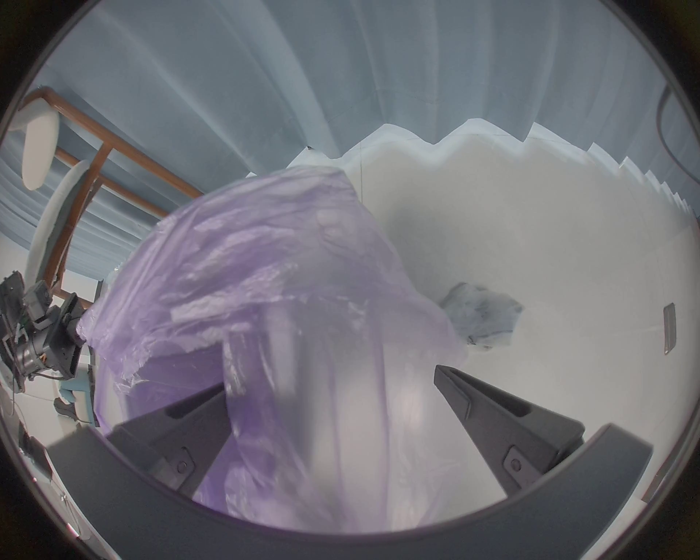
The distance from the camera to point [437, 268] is 10.7 inches.
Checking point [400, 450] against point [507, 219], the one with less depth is point [400, 450].
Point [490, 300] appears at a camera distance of 7.6 inches.
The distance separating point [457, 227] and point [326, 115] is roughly 11.7 inches.
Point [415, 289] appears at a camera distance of 10.9 inches.
